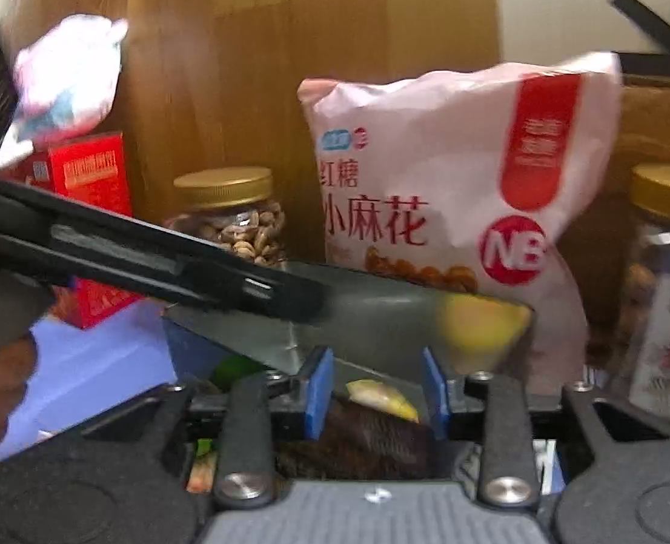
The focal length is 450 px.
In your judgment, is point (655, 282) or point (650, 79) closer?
point (655, 282)

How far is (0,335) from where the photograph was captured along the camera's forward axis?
0.120 meters

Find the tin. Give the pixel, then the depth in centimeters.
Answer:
[388,321], 25.7 centimeters

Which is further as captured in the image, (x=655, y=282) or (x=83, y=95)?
(x=83, y=95)

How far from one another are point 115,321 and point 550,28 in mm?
489

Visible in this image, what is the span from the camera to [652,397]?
223mm

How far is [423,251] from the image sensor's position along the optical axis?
11.23 inches

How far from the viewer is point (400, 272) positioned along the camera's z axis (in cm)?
30.0

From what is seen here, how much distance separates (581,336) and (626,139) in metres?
0.141

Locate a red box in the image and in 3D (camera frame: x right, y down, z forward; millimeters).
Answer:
(94, 171), at (-255, -102, 417)

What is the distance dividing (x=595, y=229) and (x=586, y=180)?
4.6 centimetres

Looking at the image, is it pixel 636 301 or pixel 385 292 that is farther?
pixel 385 292

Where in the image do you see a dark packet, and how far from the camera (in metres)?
[375,437], 0.177 metres

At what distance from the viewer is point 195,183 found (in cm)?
34.6

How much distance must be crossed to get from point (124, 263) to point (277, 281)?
0.177ft

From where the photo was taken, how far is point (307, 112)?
0.344 metres

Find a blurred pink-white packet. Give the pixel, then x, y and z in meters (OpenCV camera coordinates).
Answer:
(66,73), at (-0.273, -0.191, 0.359)

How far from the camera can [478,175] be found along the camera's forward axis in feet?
0.870

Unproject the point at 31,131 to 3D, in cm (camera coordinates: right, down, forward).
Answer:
(-31.1, -13.5, 36.4)

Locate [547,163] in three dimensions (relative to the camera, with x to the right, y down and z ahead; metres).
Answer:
(0.129, -0.066, 0.248)

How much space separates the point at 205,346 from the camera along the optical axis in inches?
9.75
